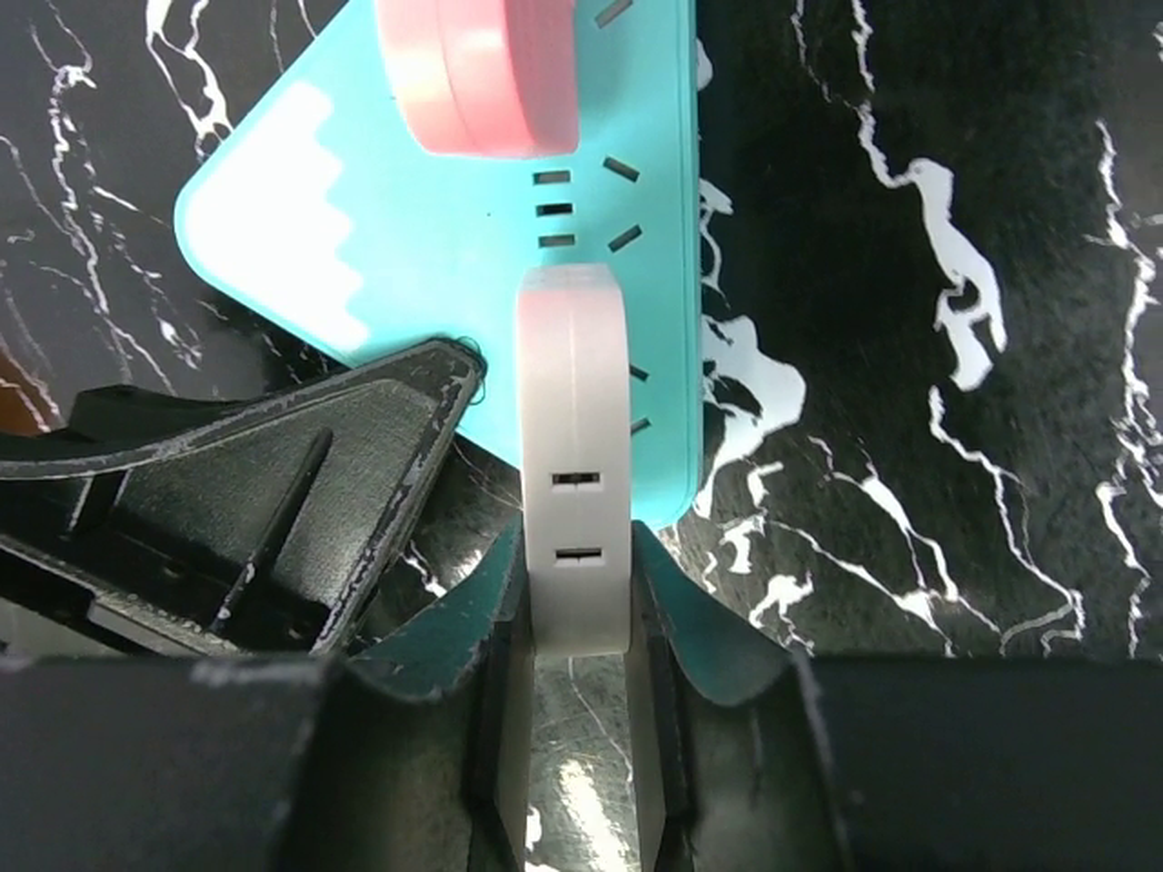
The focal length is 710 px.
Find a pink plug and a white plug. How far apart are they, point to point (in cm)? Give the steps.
Pink plug: at (482, 62), depth ~ 9.8 cm
White plug: at (576, 456), depth ~ 11.1 cm
Difference in the image plane ~ 5.6 cm
Depth difference = 11.1 - 9.8 = 1.3 cm
Distance = sqrt(difference in the image plane**2 + depth difference**2) = sqrt(5.6**2 + 1.3**2) = 5.7 cm
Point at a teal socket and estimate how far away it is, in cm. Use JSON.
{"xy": [457, 238], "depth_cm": 15.2}
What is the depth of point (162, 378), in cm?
25.3
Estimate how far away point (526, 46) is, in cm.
10.2
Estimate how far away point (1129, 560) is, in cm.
16.7
